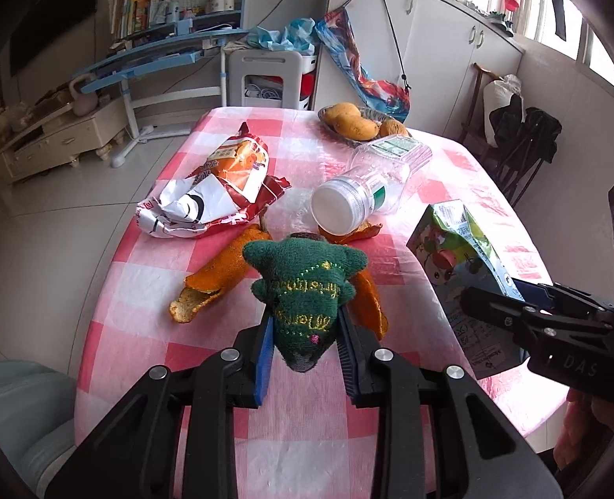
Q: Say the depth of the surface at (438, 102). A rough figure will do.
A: About 993 millimeters
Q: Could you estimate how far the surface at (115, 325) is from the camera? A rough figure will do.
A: About 124 millimeters
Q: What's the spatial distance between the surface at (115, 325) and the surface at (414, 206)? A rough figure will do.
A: About 295 millimeters
